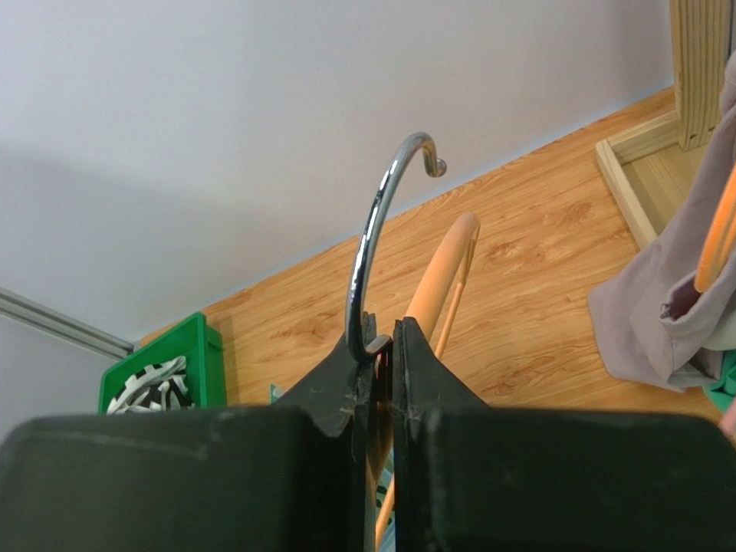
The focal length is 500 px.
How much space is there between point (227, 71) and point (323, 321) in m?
0.39

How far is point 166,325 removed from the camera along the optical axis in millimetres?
1023

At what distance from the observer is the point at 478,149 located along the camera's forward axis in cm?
75.0

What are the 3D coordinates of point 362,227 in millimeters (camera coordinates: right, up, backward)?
(-8, 84, -855)

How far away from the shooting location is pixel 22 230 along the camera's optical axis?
2.566 feet

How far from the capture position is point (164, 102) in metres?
0.64

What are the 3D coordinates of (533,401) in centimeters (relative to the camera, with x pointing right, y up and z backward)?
(19.4, -14.7, -56.9)

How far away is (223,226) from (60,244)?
263 mm

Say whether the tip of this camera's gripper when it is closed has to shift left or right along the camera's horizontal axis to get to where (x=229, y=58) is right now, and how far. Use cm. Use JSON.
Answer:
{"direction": "left", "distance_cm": 17.2}

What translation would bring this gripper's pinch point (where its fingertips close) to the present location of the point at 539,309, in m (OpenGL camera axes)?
(0.214, -0.026, -0.472)

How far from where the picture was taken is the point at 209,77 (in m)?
0.62

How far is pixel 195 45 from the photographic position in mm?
586

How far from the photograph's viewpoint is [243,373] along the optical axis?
837 mm

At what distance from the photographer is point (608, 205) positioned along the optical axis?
0.64 meters

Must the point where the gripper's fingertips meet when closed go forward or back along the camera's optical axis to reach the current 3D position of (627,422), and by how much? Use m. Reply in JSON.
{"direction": "back", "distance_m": 0.116}

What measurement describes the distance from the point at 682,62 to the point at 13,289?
106.2 centimetres

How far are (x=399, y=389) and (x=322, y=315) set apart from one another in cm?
72.1

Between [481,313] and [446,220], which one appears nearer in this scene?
[481,313]

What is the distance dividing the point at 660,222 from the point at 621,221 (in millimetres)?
47

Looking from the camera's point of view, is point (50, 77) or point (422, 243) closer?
point (50, 77)

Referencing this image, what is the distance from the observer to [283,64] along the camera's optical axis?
61.3cm

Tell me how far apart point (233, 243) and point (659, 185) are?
65.0 cm

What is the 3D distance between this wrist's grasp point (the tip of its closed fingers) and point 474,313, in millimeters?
537

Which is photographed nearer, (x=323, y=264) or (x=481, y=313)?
(x=481, y=313)

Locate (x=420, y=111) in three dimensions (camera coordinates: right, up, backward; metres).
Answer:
(0.074, 0.229, -0.685)

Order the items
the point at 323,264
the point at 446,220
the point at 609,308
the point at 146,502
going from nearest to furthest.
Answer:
the point at 146,502, the point at 609,308, the point at 446,220, the point at 323,264

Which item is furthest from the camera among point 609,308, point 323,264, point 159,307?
point 159,307
